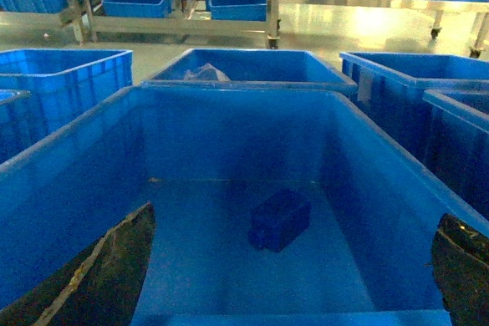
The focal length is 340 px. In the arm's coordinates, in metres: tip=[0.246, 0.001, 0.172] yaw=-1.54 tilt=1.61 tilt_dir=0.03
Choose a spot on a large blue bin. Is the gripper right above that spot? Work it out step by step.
Large blue bin: at (83, 184)
Spot straight below the gripper: below the image
Error right in the image ≈ -0.195 m
Error up in the image ≈ 0.212 m
Image right, in the arm's axes = (cos(yaw), sin(yaw)) = (cos(-1.54), sin(-1.54)) = (0.031, -1.000)
Image up, in the arm's axes = (-sin(yaw), cos(yaw)) = (1.000, 0.031)
Move = error right × image right + error up × image up = -0.195 × (0.031, -1.000) + 0.212 × (1.000, 0.031) = (0.206, 0.202) m
Target = tip + move = (0.246, 0.001) + (0.206, 0.202) = (0.452, 0.203) m
Length of the move = √(0.206² + 0.202²) = 0.289 m
Lined up (within 0.02 m)? 0.289 ≥ 0.02, so no
